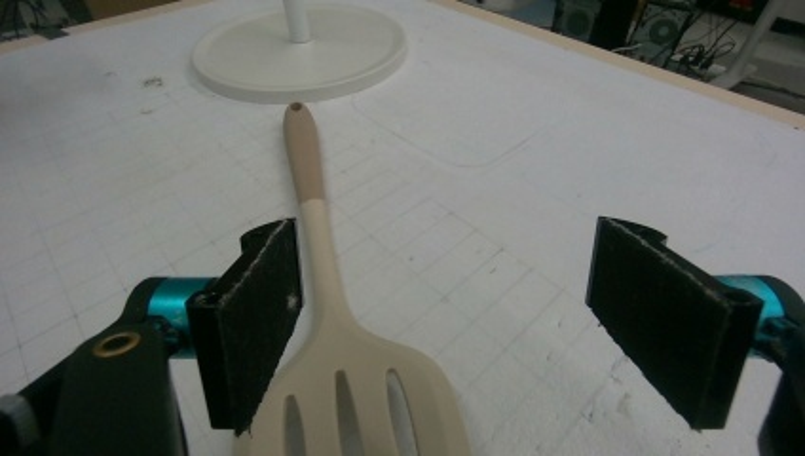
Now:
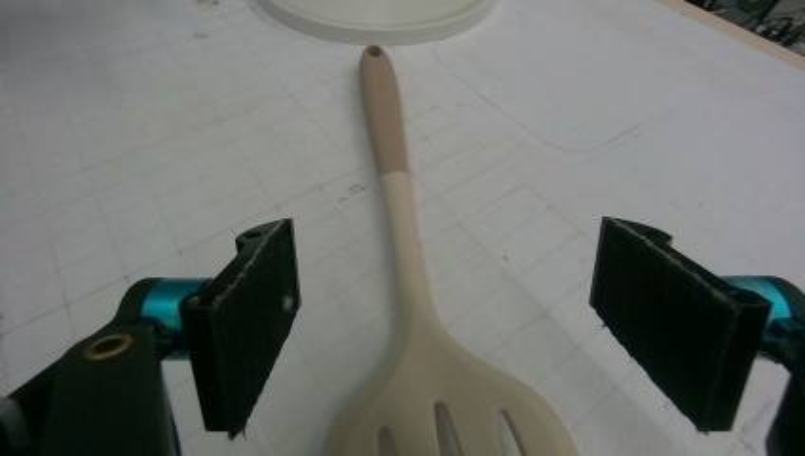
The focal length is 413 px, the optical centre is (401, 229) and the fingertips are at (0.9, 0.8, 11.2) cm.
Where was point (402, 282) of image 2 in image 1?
[317, 288]
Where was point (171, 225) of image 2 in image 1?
[118, 268]
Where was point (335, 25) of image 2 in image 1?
[265, 90]
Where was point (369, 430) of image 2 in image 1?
[277, 398]
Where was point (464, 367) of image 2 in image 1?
[363, 342]
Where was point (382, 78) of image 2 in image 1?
[302, 127]
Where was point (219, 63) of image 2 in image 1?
[162, 133]
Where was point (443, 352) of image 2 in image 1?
[347, 334]
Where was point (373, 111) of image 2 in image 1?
[294, 154]
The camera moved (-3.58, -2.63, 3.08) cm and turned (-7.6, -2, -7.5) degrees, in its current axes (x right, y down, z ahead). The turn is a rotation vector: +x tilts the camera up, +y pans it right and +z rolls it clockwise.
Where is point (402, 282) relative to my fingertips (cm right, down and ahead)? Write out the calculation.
Same point in image 1: (317, 288)
Lens distortion: small
Corrected for the turn = (317, 288) rotated by (7.6, 2, 7.5) degrees = (329, 222)
Disparity in x = 329 - 402 = -73 px
Pixels from centre = 329 - 401 = -72 px
Depth = (focal length * move right - pixels from centre * move ahead) / disparity = (413 * (-3.58) - (-72) * 3.08) / (-73) = (-1478.54 - (-221.76)) / (-73) = -1256.78 / (-73) = 17.2 cm
Right of the camera = (x - centre x) * depth / focal length = (402 - 401) * 17.2 / 413 = 0.0 cm
Down from the camera = (y - centre y) * depth / focal length = (282 - 229) * 17.2 / 413 = 2.2 cm
From the fingertips = (right, down, depth) - fingertips = (0.0, 2.2, 17.2) - (0.9, 0.8, 11.2) = (-0.9, 1.4, 6.0) cm
Between the fingers? no
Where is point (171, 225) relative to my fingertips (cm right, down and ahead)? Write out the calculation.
Same point in image 1: (118, 268)
Lens distortion: small
Corrected for the turn = (118, 268) rotated by (7.6, 2, 7.5) degrees = (139, 177)
Disparity in y = 177 - 225 = -48 px
Pixels from centre = 177 - 229 = -52 px
Depth = (focal length * move down - pixels from centre * move ahead) / disparity = (413 * (-2.63) - (-52) * 3.08) / (-48) = (-1086.19 - (-160.16)) / (-48) = -926.03 / (-48) = 19.3 cm
Right of the camera = (x - centre x) * depth / focal length = (171 - 401) * 19.3 / 413 = -10.7 cm
Down from the camera = (y - centre y) * depth / focal length = (225 - 229) * 19.3 / 413 = -0.2 cm
From the fingertips = (right, down, depth) - fingertips = (-10.7, -0.2, 19.3) - (0.9, 0.8, 11.2) = (-11.6, -1.0, 8.1) cm
Between the fingers? no
